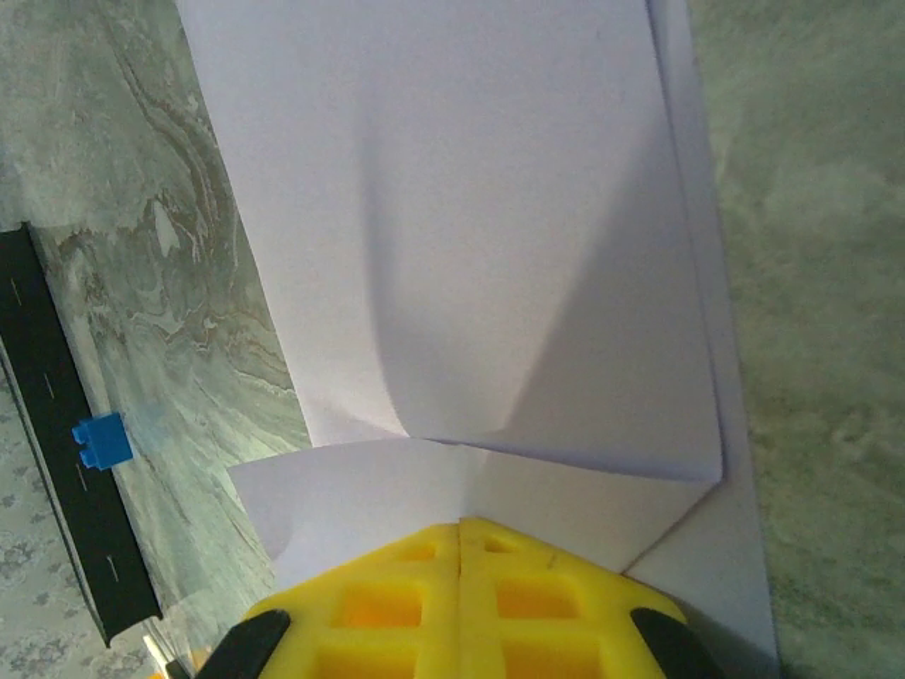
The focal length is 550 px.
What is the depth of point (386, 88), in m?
0.08
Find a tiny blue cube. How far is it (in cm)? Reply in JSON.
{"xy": [102, 434], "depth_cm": 34.9}
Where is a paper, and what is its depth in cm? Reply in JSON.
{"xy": [470, 180], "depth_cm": 7.3}
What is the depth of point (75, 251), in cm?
31.7
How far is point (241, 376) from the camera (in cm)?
16.1
